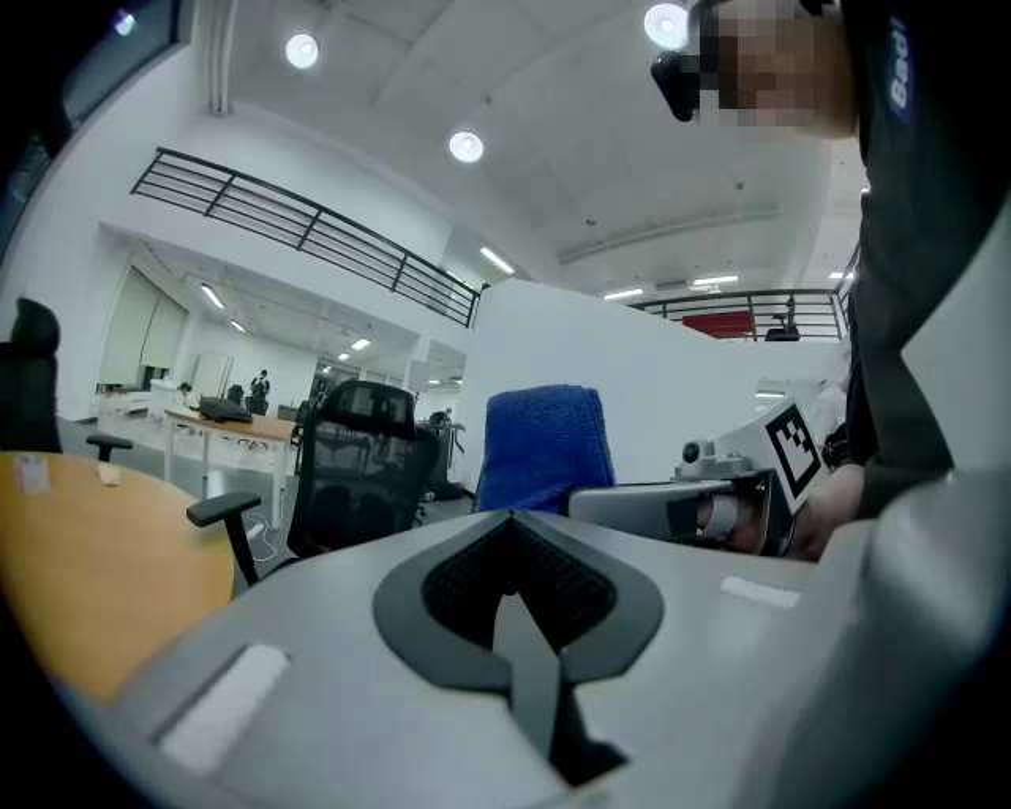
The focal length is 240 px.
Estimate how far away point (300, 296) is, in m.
2.615
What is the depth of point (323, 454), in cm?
71.4
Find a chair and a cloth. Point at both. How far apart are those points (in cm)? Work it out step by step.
Chair: pixel (368, 459), depth ≈ 76.9 cm
Cloth: pixel (545, 446), depth ≈ 14.9 cm
Offset across the image ≈ 56.5 cm
Depth offset = 76.9 − 14.9 = 62.0 cm
Distance = √(offset across the image² + depth offset²) = √(56.5² + 62.0²) = 83.9 cm
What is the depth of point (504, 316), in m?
3.823
